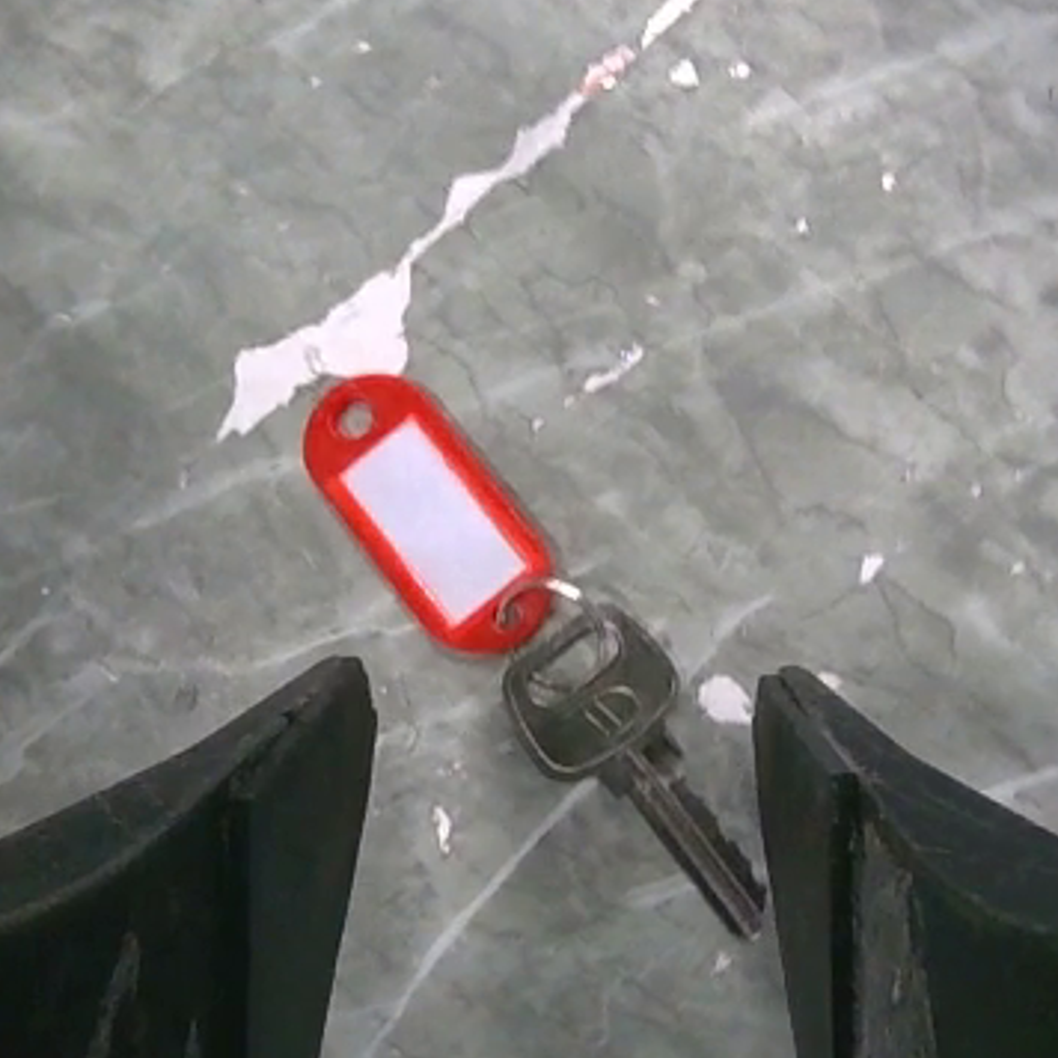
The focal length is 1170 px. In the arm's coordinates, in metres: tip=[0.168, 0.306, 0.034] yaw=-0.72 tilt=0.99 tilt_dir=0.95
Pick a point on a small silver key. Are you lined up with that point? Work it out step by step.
Small silver key: pixel (595, 717)
Where the gripper would land if it went straight down: (610, 674)
Offset right in the image ≈ -0.002 m
Offset up in the image ≈ -0.007 m
Image right, in the arm's axes = (cos(yaw), sin(yaw)) = (cos(-0.72), sin(-0.72)) = (0.752, -0.659)
Image up, in the arm's axes = (-sin(yaw), cos(yaw)) = (0.659, 0.752)
Move = offset right * image right + offset up * image up = -0.002 * (0.752, -0.659) + (-0.007) * (0.659, 0.752) = (-0.006, -0.004) m
Target = tip + move = (0.168, 0.306) + (-0.006, -0.004) = (0.162, 0.302) m
Distance to move = sqrt((-0.006)^2 + (-0.004)^2) = 0.007 m
Lined up (within 0.02 m)? 0.007 < 0.02, so yes
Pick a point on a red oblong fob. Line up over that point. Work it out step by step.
Red oblong fob: pixel (417, 494)
Where the gripper would land if it went straight down: (610, 674)
Offset right in the image ≈ -0.029 m
Offset up in the image ≈ 0.027 m
Image right, in the arm's axes = (cos(yaw), sin(yaw)) = (cos(-0.72), sin(-0.72)) = (0.752, -0.659)
Image up, in the arm's axes = (-sin(yaw), cos(yaw)) = (0.659, 0.752)
Move = offset right * image right + offset up * image up = -0.029 * (0.752, -0.659) + 0.027 * (0.659, 0.752) = (-0.004, 0.039) m
Target = tip + move = (0.168, 0.306) + (-0.004, 0.039) = (0.164, 0.345) m
Distance to move = sqrt((-0.004)^2 + 0.039^2) = 0.039 m
Lined up already (within 0.02 m)? 0.039 >= 0.02, so no
